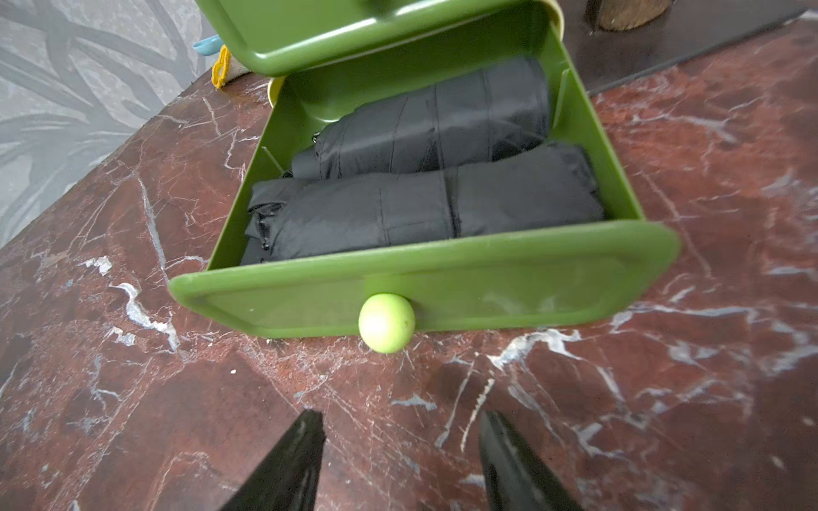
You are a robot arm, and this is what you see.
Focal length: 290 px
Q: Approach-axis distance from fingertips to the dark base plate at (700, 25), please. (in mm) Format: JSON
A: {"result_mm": 197}
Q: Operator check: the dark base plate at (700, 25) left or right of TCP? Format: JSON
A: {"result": "right"}
